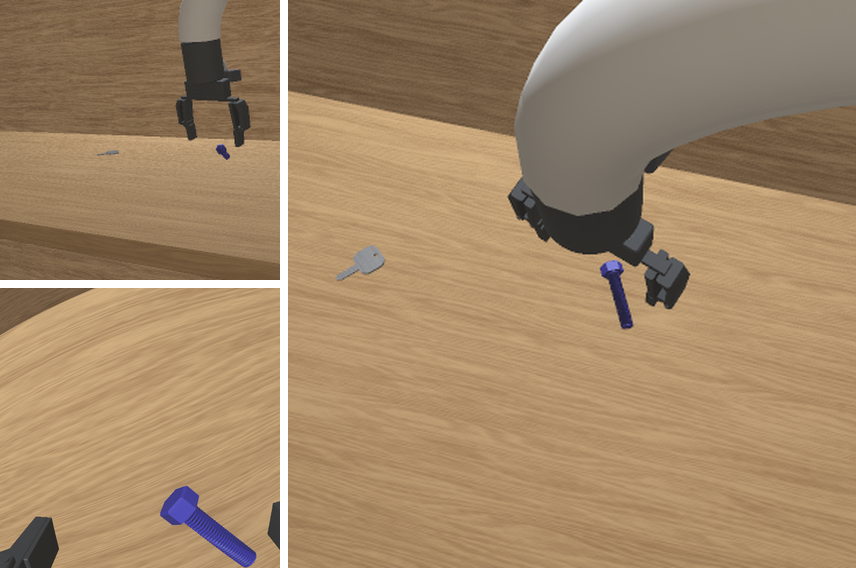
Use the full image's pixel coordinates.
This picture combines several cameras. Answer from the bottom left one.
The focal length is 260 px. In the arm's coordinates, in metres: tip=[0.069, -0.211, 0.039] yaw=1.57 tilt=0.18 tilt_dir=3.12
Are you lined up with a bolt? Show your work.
Bolt: at (204, 525)
Where the gripper would land: (161, 514)
Offset right in the picture ≈ 0.022 m
Offset up in the picture ≈ -0.004 m
Picture right, in the arm's axes = (cos(yaw), sin(yaw)) = (cos(1.57), sin(1.57)) = (0.001, 1.000)
Picture up, in the arm's axes = (-sin(yaw), cos(yaw)) = (-1.000, 0.001)
Move = offset right × picture right + offset up × picture up = 0.022 × (0.001, 1.000) + (-0.004) × (-1.000, 0.001) = (0.004, 0.022) m
Goal = tip + move = (0.069, -0.211) + (0.004, 0.022) = (0.073, -0.189) m
Distance to move = √(0.004² + 0.022²) = 0.022 m
Lined up (within 0.02 m)? 0.022 ≥ 0.02, so no
